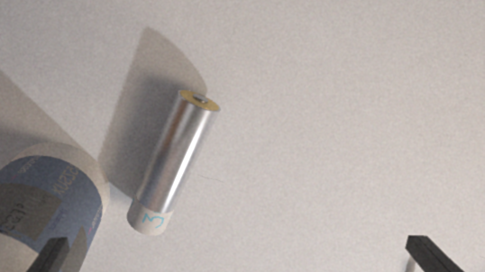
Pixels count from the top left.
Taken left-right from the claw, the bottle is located 7.1 centimeters to the left.
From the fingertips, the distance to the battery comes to 5.3 centimeters.
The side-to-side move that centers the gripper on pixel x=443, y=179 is 11.7 centimeters to the right.
